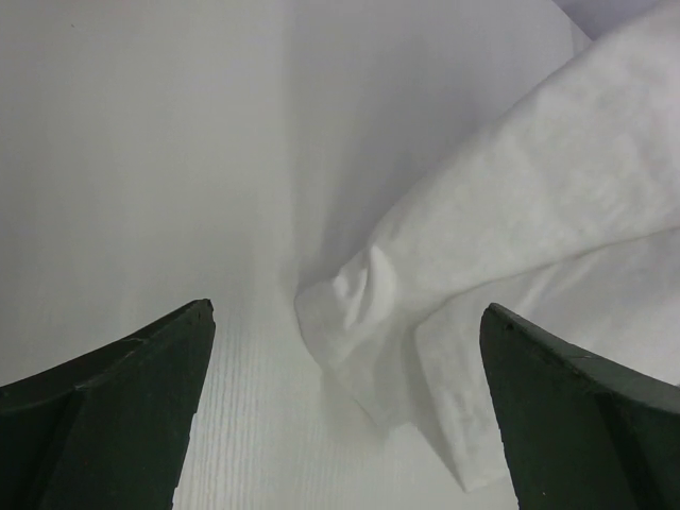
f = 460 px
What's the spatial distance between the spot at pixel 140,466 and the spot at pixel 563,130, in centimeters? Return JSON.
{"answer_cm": 24.4}
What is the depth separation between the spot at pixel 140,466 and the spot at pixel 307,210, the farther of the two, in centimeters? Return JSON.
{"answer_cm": 21.9}
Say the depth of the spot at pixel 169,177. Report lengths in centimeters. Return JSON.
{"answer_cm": 26.2}
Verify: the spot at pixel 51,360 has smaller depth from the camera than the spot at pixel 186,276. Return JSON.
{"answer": true}
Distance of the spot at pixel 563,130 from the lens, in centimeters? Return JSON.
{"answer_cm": 24.3}
